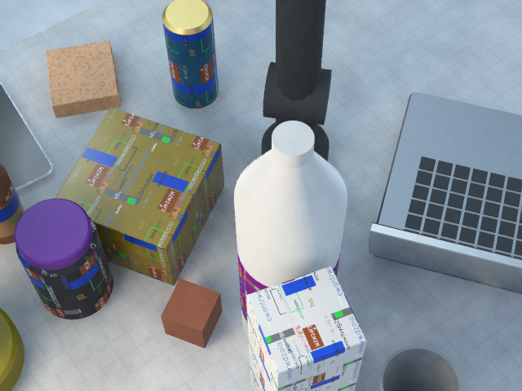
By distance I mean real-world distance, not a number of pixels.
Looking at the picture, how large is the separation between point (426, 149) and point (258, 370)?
1.153 feet

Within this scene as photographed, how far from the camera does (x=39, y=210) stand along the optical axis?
2.613ft

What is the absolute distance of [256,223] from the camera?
0.651 metres

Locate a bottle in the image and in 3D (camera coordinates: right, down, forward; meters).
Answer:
(287, 213), at (0.019, 0.013, 0.636)

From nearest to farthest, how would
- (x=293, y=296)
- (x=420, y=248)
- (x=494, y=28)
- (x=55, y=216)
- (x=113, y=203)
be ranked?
(x=293, y=296) < (x=420, y=248) < (x=55, y=216) < (x=113, y=203) < (x=494, y=28)

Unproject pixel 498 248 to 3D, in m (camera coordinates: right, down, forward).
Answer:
(0.244, 0.055, 0.896)

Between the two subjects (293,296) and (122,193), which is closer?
(293,296)

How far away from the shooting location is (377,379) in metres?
0.838

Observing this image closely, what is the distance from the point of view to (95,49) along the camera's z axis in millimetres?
1026

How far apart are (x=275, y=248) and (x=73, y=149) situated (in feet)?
1.320

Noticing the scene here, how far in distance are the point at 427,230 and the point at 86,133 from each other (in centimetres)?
39.6

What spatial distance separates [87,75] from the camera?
1005 millimetres

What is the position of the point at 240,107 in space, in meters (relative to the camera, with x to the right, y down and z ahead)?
(-0.024, -0.103, 1.010)

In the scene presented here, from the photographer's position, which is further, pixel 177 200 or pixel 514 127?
pixel 514 127

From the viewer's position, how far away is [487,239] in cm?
90.2

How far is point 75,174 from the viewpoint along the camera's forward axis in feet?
2.839

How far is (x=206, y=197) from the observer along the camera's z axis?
0.900m

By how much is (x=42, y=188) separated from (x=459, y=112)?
0.474m
